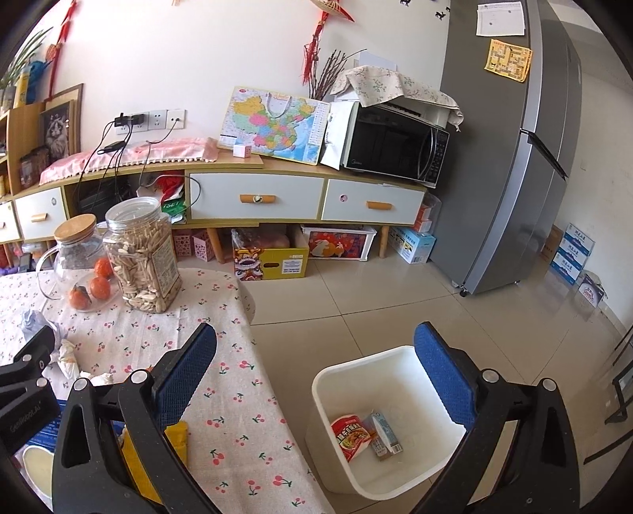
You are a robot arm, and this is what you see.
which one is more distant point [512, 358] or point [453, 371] point [512, 358]
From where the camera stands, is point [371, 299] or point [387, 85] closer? point [387, 85]
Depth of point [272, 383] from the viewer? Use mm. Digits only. 563
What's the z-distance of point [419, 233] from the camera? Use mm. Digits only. 1160
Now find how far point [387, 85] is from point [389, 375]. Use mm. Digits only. 834
